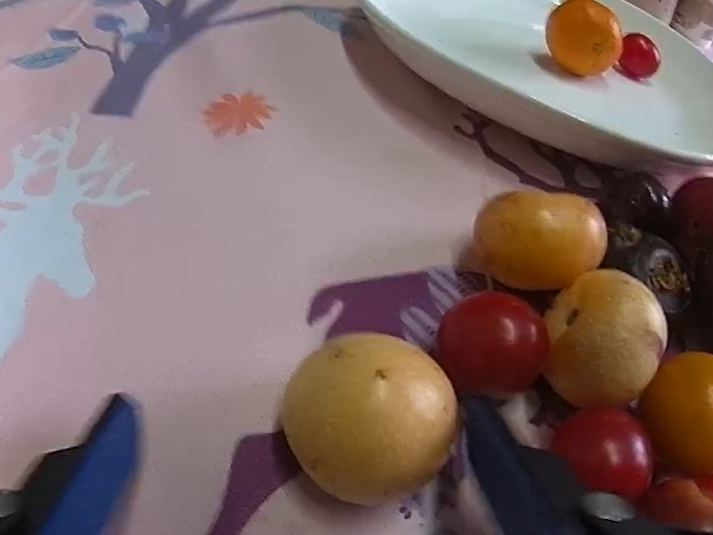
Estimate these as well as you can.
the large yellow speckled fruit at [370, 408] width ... 0.039 m
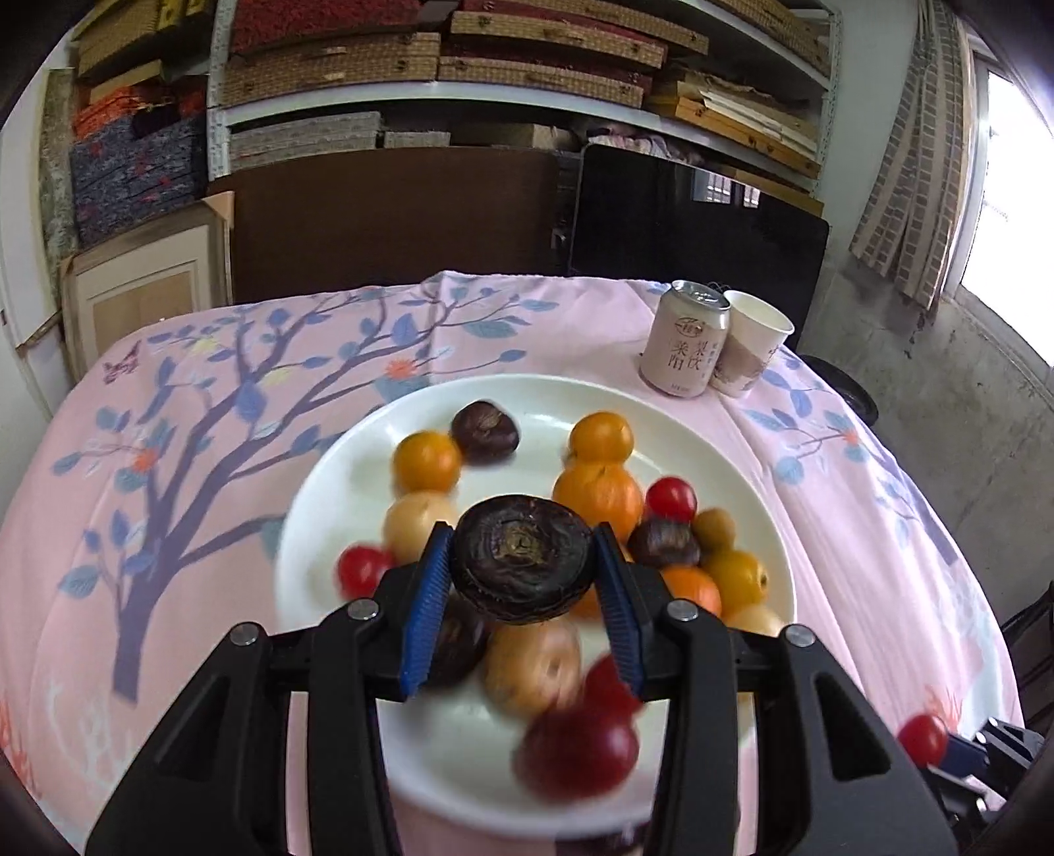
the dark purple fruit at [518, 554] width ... 0.038 m
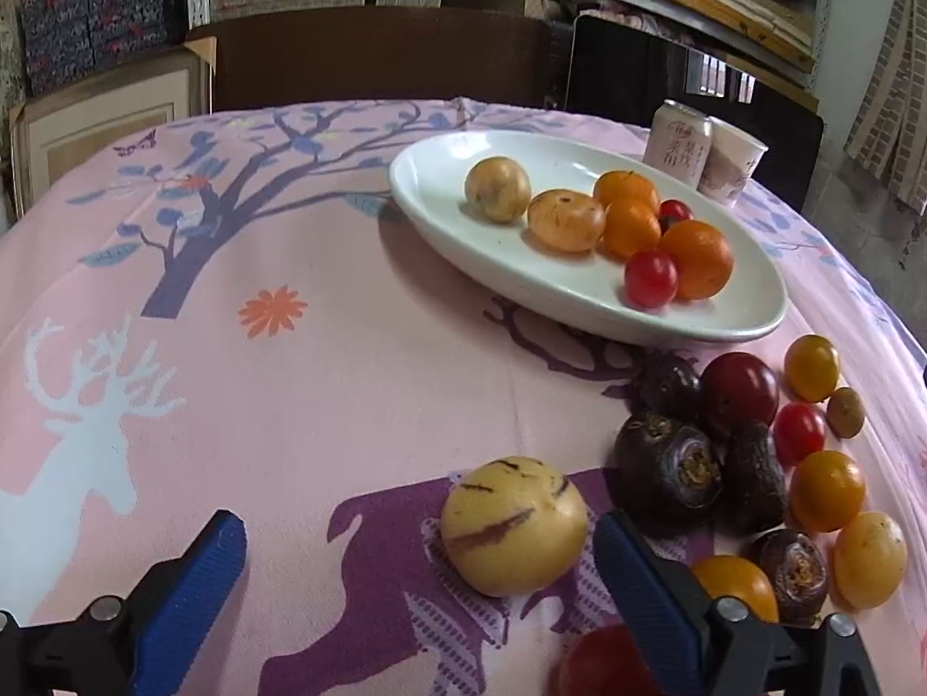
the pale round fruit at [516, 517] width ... 0.040 m
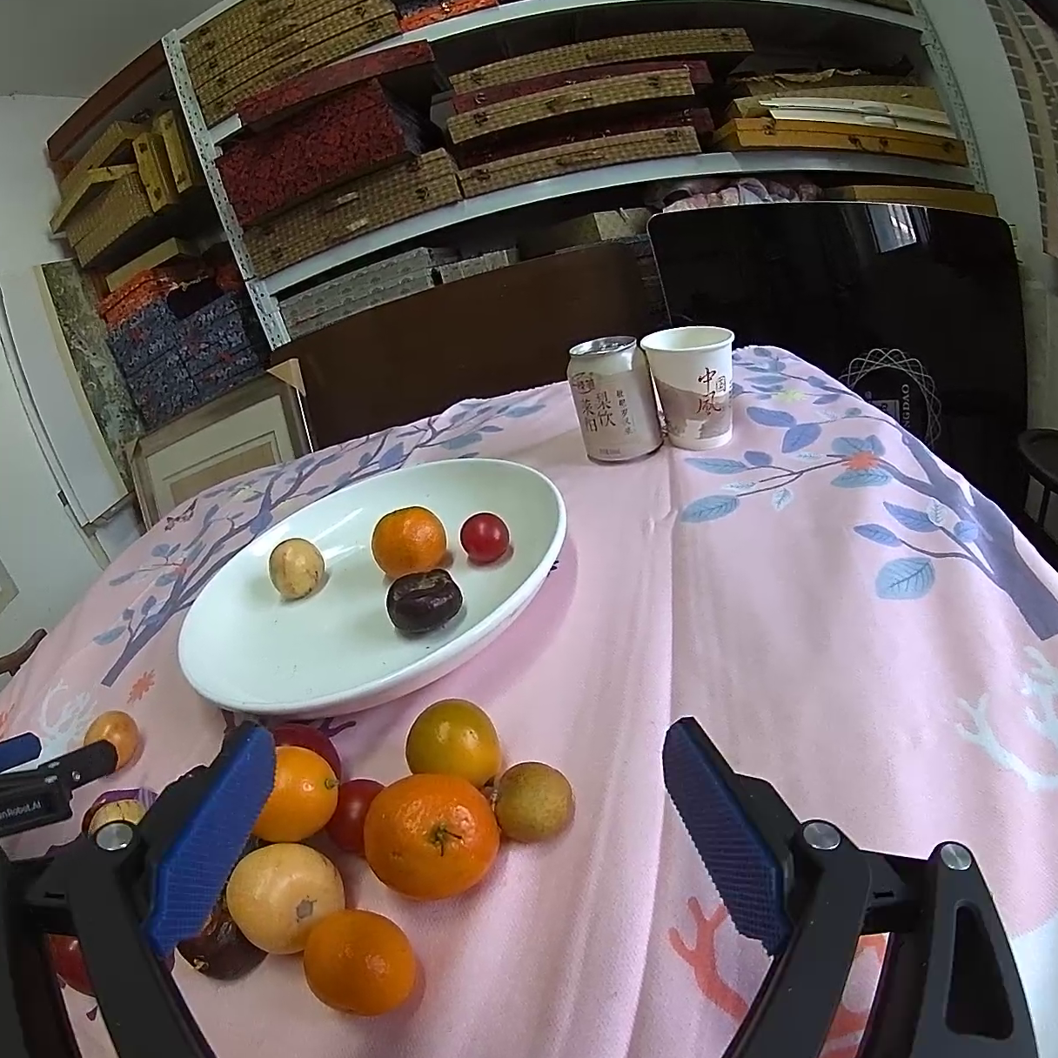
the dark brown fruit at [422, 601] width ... 0.040 m
